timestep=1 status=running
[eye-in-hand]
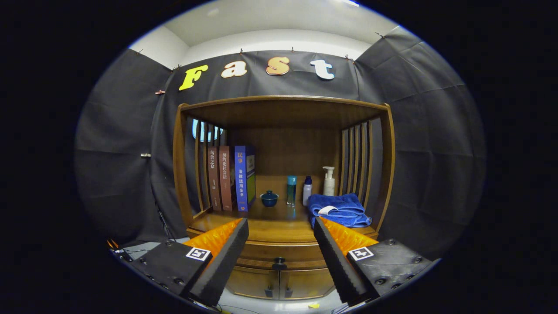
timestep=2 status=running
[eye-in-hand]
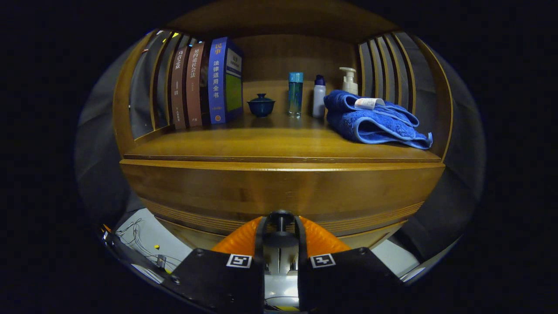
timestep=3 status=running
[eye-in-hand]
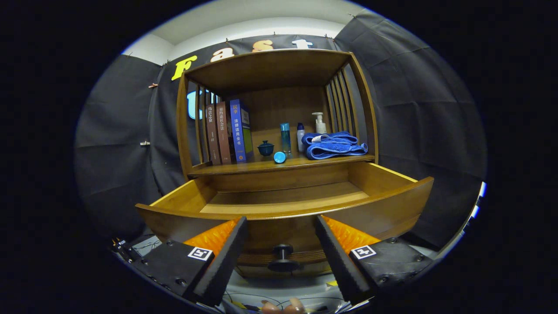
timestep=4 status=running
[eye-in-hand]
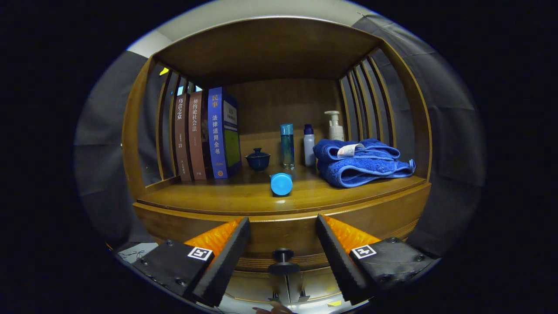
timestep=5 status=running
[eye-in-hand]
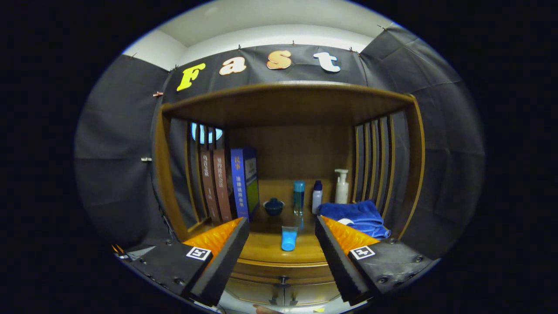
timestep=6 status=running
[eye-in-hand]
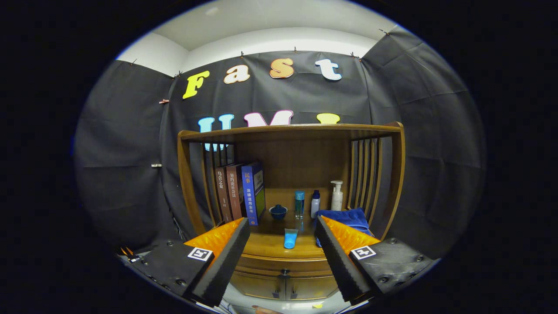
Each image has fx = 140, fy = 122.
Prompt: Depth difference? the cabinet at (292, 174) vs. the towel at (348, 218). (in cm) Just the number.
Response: 22.6

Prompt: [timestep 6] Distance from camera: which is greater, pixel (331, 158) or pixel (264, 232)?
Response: pixel (331, 158)

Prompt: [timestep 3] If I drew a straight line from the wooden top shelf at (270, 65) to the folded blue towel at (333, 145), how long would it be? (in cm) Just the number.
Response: 35.6

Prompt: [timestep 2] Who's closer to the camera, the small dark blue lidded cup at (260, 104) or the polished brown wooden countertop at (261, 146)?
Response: polished brown wooden countertop

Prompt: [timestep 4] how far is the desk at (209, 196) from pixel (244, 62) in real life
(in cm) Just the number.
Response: 39.8

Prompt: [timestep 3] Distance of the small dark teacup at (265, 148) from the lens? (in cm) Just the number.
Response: 54.7

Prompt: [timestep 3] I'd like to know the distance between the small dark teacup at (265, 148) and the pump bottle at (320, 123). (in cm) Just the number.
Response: 25.2

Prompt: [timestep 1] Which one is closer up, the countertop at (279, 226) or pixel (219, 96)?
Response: countertop at (279, 226)

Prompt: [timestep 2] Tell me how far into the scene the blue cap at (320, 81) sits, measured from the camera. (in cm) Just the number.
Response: 30.1

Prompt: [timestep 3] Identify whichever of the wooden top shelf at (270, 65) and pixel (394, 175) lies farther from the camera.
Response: wooden top shelf at (270, 65)

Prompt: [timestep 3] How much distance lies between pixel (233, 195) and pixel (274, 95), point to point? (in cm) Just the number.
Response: 53.6

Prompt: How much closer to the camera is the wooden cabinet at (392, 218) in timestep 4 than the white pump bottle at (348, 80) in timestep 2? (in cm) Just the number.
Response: 15.3

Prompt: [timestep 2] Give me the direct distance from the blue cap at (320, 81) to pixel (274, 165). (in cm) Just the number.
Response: 32.2

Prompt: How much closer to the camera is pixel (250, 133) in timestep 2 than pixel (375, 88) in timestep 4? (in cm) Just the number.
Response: 7.5

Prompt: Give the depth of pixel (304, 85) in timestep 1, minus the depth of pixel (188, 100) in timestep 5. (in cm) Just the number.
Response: 68.7

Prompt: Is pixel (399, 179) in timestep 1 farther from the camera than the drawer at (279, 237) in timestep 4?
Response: yes

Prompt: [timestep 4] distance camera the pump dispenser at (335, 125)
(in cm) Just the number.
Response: 39.2

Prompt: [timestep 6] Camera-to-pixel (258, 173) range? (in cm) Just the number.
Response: 54.3

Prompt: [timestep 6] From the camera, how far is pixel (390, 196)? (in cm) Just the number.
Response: 25.9

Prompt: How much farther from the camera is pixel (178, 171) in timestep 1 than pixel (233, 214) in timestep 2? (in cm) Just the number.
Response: 15.1

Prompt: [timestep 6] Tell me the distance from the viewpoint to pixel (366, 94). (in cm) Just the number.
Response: 77.9

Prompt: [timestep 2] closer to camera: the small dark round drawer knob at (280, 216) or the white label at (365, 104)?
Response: small dark round drawer knob

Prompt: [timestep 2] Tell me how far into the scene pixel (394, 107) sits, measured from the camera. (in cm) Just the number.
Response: 16.0

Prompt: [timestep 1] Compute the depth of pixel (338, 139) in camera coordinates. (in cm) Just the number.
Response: 60.2

